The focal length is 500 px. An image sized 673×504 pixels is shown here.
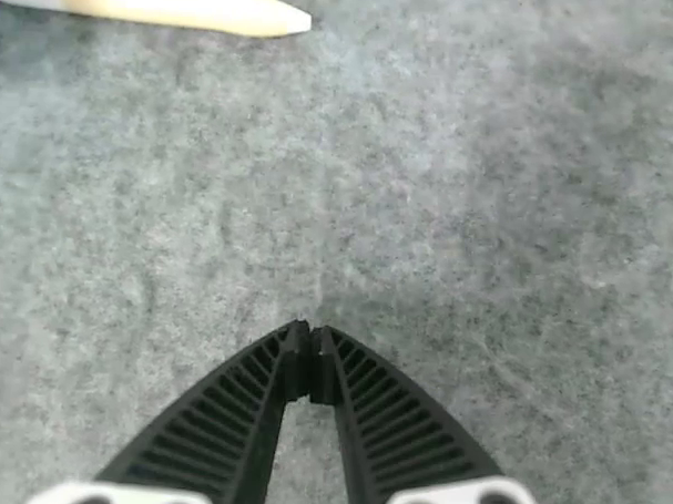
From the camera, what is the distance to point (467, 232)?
5.34 inches

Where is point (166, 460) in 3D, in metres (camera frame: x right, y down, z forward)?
(-0.027, 0.033, 0.081)

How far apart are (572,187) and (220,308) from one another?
102 mm

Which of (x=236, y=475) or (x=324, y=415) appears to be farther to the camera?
(x=324, y=415)

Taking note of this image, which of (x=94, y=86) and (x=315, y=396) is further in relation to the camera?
(x=94, y=86)

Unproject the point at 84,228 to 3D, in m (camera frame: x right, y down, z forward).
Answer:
(-0.067, -0.006, 0.136)

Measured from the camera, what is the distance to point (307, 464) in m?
0.128

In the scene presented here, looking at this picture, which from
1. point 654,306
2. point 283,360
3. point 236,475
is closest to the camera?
point 236,475

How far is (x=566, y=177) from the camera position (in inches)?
5.41

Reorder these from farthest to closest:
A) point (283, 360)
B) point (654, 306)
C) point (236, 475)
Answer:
point (654, 306), point (283, 360), point (236, 475)

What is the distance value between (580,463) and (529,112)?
0.096m

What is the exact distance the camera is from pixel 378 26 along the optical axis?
0.144 m

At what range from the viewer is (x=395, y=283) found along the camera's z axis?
13.4cm

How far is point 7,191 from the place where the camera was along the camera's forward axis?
13.8cm

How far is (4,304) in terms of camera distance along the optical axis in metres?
0.134

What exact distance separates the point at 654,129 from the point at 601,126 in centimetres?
1.5

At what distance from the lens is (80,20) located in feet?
0.477

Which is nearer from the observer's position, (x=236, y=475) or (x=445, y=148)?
(x=236, y=475)

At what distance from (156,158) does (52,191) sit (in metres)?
0.029

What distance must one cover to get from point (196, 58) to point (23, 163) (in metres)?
0.055

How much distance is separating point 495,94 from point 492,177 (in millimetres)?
24

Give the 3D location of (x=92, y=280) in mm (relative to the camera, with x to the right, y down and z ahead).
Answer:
(-64, 8, 135)

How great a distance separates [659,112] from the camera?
14.0 centimetres
